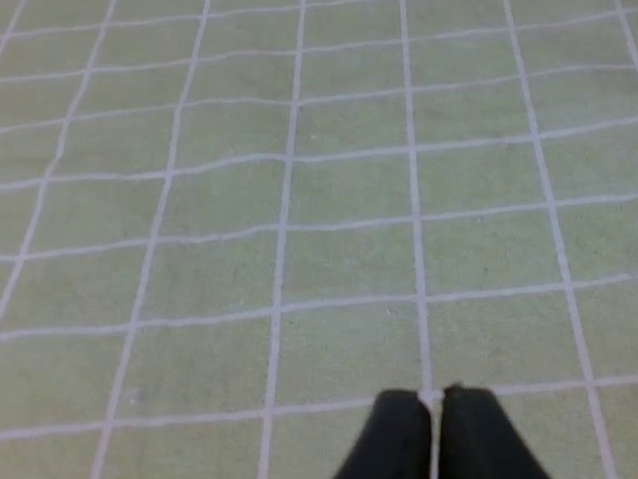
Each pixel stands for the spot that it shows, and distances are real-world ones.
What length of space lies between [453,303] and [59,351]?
12.9cm

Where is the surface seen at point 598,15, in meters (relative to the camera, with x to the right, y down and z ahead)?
(0.124, -0.100, 0.425)

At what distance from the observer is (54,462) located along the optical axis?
0.969ft

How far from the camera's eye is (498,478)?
9.1 centimetres

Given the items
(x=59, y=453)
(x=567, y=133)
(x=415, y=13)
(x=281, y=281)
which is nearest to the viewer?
(x=59, y=453)

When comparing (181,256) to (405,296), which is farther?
(181,256)

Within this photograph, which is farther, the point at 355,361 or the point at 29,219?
the point at 29,219

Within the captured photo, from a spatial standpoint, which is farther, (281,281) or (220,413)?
(281,281)

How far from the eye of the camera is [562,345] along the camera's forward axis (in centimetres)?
29.6

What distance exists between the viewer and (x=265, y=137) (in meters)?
0.397

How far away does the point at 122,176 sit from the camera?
0.391 meters

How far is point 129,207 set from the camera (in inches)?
14.80

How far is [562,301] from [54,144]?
22.2cm

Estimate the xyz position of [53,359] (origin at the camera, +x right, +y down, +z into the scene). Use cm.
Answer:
(-8.5, 3.8, 32.6)

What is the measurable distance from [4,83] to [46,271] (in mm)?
134

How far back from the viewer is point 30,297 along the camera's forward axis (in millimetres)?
348

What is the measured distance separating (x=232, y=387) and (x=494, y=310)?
0.281 ft

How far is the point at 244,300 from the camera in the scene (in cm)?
33.2

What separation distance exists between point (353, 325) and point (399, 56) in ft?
0.509

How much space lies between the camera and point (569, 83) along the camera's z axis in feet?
1.283

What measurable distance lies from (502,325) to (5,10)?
327mm

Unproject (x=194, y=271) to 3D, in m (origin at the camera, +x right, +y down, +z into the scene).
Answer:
(-0.043, 0.011, 0.346)

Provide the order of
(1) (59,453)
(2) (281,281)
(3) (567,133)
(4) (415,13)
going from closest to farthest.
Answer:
1. (1) (59,453)
2. (2) (281,281)
3. (3) (567,133)
4. (4) (415,13)
